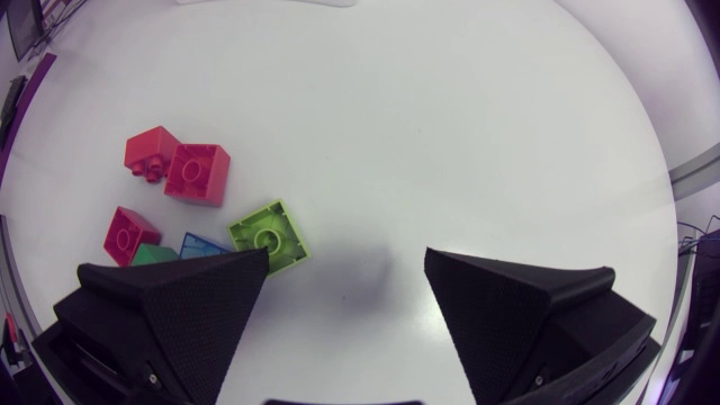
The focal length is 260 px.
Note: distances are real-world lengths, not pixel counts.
Going straight from pixel column 276, row 83 to pixel column 568, row 163 covers 25.1 cm.
Going straight from pixel column 433, row 397 to pixel column 542, row 61 covers 33.1 cm.
Going straight from pixel column 433, row 254 to pixel column 263, row 350 covers 10.7 cm.
When pixel column 433, row 254 and pixel column 324, row 153 are compared by camera distance, the farther is pixel column 324, row 153.
The distance from the camera to pixel column 542, row 61 is 19.9 cm.
The photo places pixel column 433, row 397 at a depth of 11.4 cm.
